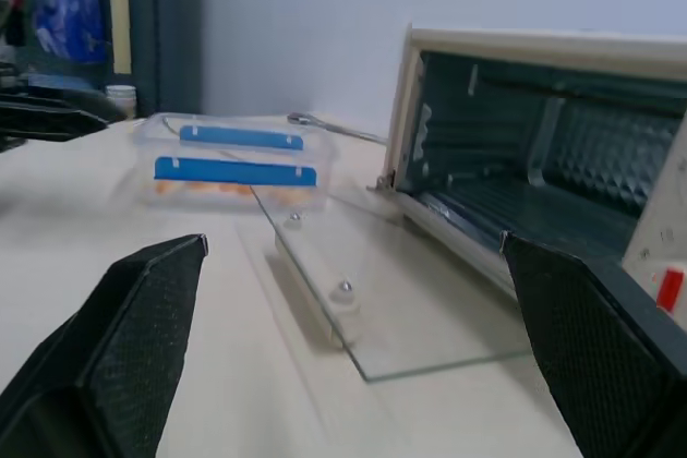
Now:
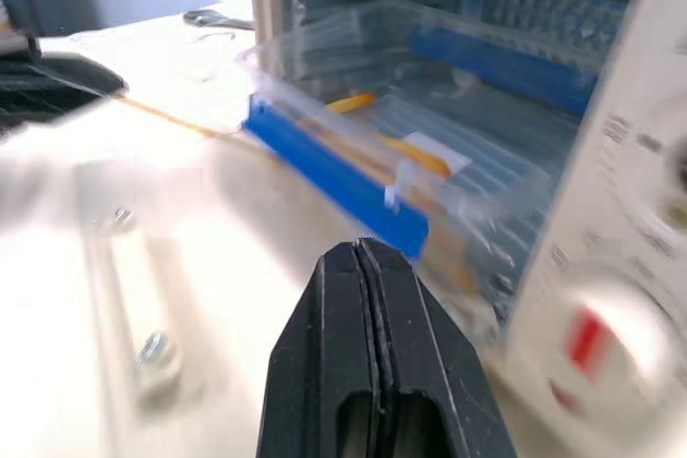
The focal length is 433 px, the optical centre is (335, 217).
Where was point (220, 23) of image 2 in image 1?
[319, 125]
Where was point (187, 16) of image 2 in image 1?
[290, 117]
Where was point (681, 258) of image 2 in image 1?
out of view
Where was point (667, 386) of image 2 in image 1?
out of view
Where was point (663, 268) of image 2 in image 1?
out of view
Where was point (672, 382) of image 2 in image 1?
out of view
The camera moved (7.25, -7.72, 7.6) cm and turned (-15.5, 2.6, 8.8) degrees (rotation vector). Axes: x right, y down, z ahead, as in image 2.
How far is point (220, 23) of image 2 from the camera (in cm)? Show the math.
Same point in image 1: (319, 125)
Lens distortion: small
Corrected for the turn = (319, 125) rotated by (15.5, -2.6, -8.8) degrees = (272, -3)
Disparity in x = 272 − 220 = 52 px
Pixels from centre = 272 − 335 = -63 px
Depth = (focal length × move right − pixels from centre × move ahead) / disparity = (433 × 7.25 − (-63) × 7.6) / 52 = (3139.25 − (-478.8)) / 52 = 3618.05 / 52 = 69.6 cm
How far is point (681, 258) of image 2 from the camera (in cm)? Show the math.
Same point in image 1: out of view, so can't triangulate
Depth ≈ 12.2 cm
